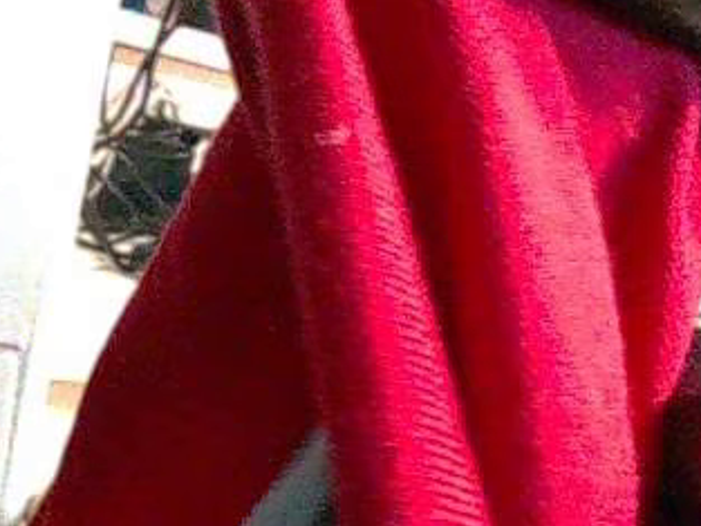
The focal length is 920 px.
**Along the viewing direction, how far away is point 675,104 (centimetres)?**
7.8

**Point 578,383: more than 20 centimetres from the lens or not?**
no

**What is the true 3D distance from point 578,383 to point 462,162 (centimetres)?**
1.7

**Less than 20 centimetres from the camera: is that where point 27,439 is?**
no

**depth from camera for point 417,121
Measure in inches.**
2.5

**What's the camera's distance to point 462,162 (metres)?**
0.062

